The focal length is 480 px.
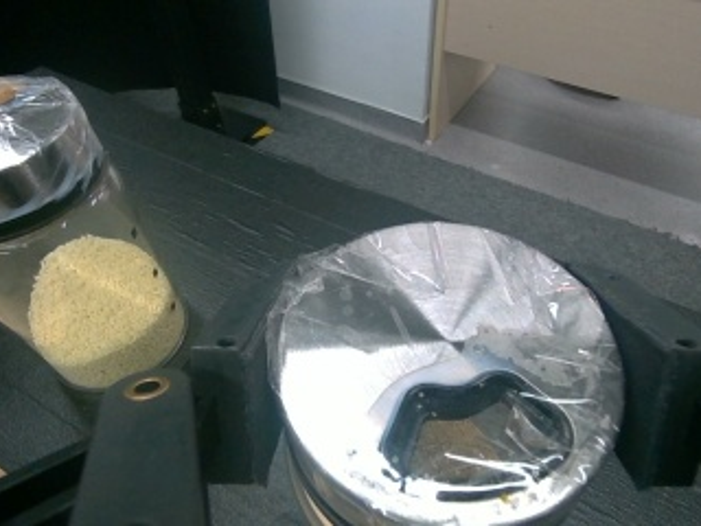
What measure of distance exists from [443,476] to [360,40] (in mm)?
1672

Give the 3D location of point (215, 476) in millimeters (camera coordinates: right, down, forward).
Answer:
(-23, 36, 83)

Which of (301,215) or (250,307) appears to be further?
(301,215)

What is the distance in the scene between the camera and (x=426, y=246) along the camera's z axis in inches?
3.87

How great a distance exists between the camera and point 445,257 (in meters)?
0.096

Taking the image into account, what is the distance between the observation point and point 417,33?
1.438 meters

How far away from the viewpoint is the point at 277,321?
88 mm

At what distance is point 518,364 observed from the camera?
0.081 metres

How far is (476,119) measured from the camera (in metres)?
1.794

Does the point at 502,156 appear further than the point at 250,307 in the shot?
Yes

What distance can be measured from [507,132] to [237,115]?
100.9 centimetres

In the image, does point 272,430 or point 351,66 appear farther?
point 351,66

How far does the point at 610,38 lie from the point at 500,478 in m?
1.432

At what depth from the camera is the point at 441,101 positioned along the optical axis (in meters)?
1.628

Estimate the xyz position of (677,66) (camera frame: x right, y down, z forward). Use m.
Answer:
(0.830, -0.498, 1.139)

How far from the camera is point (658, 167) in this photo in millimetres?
1570

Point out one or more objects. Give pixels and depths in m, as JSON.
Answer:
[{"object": "jar", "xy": [450, 380], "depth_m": 0.079}, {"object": "metal lid", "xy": [447, 338], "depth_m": 0.084}]

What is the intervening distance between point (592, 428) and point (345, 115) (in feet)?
5.928
